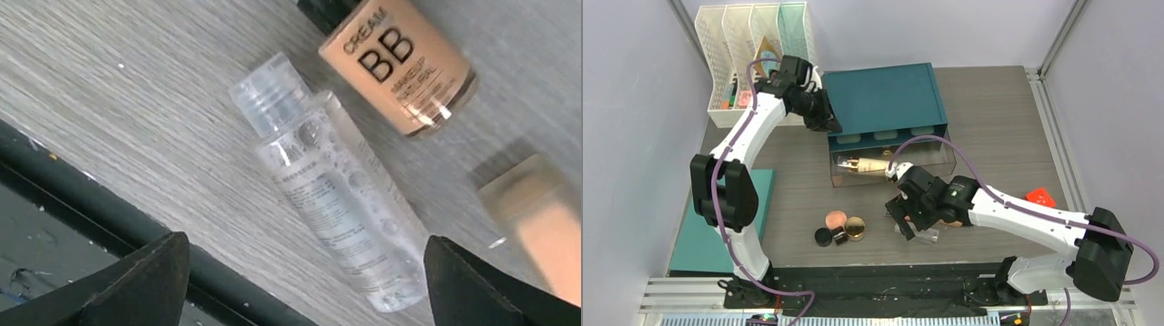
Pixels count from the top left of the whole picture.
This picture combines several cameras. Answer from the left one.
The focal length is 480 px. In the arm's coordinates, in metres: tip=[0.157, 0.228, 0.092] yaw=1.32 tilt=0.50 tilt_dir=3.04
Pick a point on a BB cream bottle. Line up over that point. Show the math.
BB cream bottle: pixel (392, 58)
Where the gripper would land: (316, 194)
Offset right in the image ≈ 0.026 m
Offset up in the image ≈ 0.052 m
Image right, in the arm's axes = (cos(yaw), sin(yaw)) = (cos(1.32), sin(1.32)) = (0.248, 0.969)
Image up, in the arm's axes = (-sin(yaw), cos(yaw)) = (-0.969, 0.248)
Move = offset right × image right + offset up × image up = 0.026 × (0.248, 0.969) + 0.052 × (-0.969, 0.248) = (-0.044, 0.038) m
New position = tip + move = (0.157, 0.228) + (-0.044, 0.038) = (0.113, 0.266) m
Length of the move = √((-0.044)² + 0.038²) = 0.058 m
Already lined up (within 0.02 m)? 0.058 ≥ 0.02, so no
